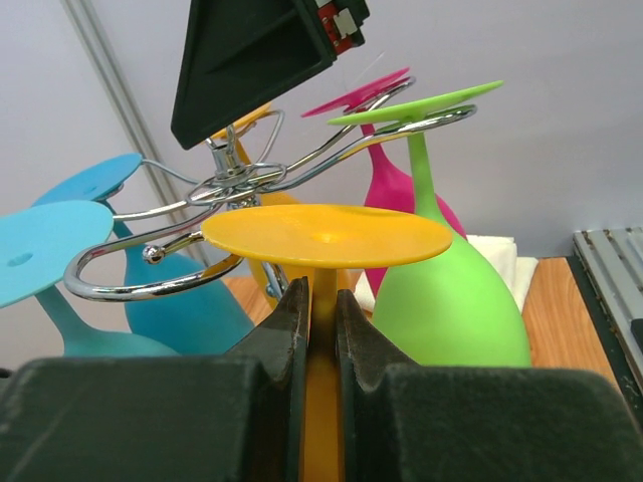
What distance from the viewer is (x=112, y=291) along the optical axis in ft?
0.321

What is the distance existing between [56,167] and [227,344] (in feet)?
1.630

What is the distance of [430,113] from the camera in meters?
0.143

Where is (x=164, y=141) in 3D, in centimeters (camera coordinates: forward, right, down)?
(74.7, -31.3, -19.8)

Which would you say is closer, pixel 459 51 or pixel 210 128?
pixel 210 128

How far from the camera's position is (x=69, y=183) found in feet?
0.867

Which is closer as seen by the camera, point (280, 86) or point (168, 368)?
point (168, 368)

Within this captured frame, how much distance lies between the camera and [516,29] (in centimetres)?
51.1

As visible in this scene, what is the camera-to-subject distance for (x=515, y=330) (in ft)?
0.600

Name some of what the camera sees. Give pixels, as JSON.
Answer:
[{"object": "chrome wine glass rack", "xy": [236, 181]}]

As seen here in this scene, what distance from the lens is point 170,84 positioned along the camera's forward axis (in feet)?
2.239

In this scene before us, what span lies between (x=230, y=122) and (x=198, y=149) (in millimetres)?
599

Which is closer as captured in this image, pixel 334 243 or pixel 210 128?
pixel 334 243

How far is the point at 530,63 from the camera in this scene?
0.527 metres

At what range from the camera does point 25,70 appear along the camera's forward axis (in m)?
0.568

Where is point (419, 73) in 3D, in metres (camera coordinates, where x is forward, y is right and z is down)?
(0.569, 0.134, -0.249)

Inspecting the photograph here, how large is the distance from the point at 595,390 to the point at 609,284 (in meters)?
0.609

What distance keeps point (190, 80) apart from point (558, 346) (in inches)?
18.64
